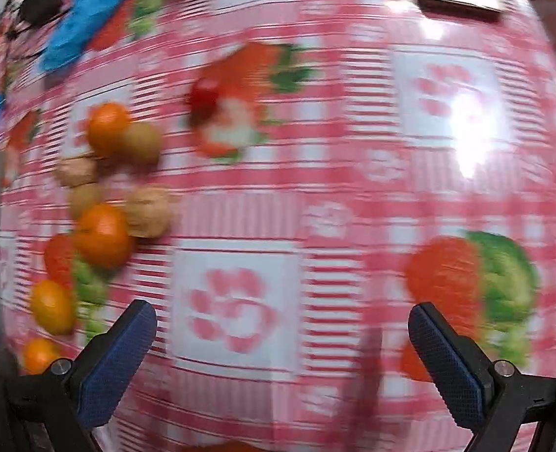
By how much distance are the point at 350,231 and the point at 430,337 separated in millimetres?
77

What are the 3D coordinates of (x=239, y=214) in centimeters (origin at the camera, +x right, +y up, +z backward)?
(-2.2, 0.6, -17.0)

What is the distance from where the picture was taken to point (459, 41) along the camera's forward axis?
0.160 m

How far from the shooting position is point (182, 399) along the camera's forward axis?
0.523 ft

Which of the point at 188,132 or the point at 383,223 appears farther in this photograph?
the point at 188,132

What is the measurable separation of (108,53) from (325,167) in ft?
0.763

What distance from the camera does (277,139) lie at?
0.173 metres

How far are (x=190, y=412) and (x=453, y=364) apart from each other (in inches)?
6.08

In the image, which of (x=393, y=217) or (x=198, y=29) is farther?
(x=198, y=29)

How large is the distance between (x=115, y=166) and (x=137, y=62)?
3.75 inches

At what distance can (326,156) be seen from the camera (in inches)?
6.56

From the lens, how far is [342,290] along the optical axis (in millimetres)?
154

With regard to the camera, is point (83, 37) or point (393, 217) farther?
point (83, 37)

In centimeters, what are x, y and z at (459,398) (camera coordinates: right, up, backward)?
(5.2, -5.0, -6.6)

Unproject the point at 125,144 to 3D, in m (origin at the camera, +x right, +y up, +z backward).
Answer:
(-0.096, 0.050, -0.169)

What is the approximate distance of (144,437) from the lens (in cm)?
16.0

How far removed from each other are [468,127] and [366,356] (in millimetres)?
147

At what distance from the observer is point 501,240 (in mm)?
140

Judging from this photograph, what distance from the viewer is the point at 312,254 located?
0.525ft

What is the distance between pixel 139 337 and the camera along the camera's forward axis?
9.9cm

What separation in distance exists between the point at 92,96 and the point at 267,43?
0.159 meters
